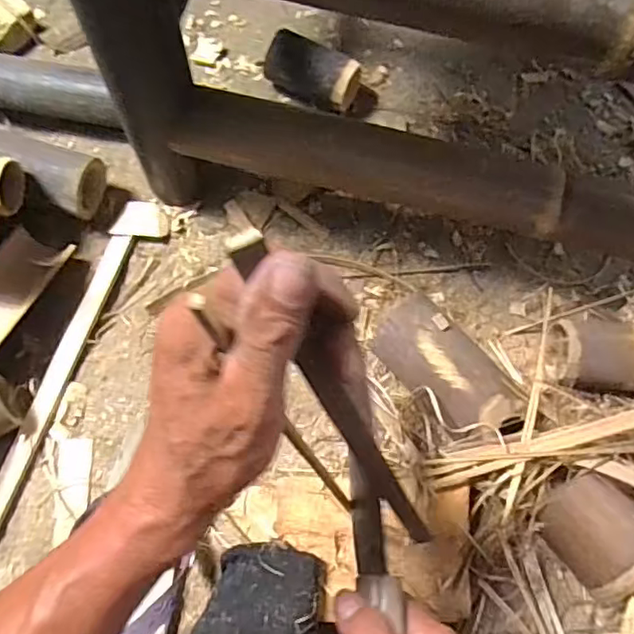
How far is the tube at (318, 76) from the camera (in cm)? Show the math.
Opposite edges: (266, 53), (357, 93)
Real span ~ 11.5 cm
Span in pixels = sqrt((357 - 266)**2 + (93 - 53)**2) = 99 px
Focal length ~ 590 px
Depth = focal length * real span / span in pixels = 590 * 11.5 / 99 = 68.5 cm
